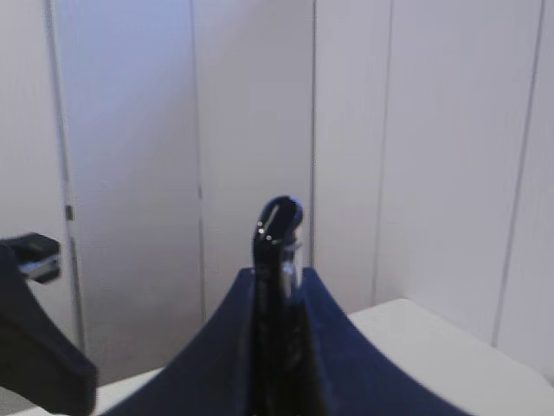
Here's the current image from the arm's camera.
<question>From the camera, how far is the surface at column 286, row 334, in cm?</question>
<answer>9.4 cm</answer>
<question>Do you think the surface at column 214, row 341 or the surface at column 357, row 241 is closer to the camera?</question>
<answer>the surface at column 214, row 341</answer>
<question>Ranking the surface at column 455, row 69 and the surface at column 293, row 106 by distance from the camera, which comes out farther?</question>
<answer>the surface at column 293, row 106</answer>
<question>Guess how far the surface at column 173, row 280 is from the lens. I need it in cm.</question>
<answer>93.7 cm</answer>
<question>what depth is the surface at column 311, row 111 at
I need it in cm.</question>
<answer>101.4 cm</answer>
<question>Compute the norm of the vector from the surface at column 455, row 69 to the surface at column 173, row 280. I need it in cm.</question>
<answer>69.6 cm</answer>
